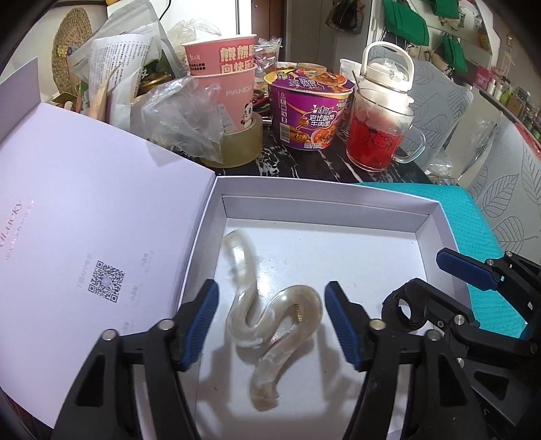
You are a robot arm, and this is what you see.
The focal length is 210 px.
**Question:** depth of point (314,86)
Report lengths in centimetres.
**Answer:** 22.7 centimetres

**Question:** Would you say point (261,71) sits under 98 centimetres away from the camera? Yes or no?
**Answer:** yes

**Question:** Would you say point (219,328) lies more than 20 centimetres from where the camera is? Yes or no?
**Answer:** no

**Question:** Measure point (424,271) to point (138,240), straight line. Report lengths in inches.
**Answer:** 10.0 inches

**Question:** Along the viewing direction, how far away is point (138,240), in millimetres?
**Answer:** 105 millimetres

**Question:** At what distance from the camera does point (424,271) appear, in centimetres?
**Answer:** 17.2 centimetres

